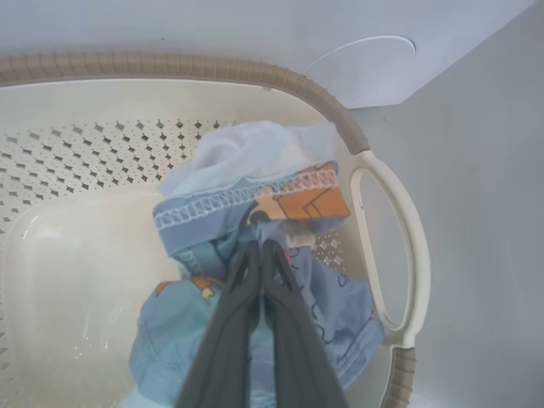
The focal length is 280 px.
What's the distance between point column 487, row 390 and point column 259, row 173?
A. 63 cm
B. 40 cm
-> B
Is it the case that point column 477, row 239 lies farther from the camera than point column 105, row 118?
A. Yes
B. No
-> A
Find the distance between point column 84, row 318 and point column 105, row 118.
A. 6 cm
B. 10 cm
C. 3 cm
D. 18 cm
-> D
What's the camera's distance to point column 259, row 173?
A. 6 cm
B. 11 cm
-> B
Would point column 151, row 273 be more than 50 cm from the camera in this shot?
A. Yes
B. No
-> B
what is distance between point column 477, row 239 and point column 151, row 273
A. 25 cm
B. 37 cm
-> B
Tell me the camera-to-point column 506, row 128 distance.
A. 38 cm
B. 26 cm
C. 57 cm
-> A
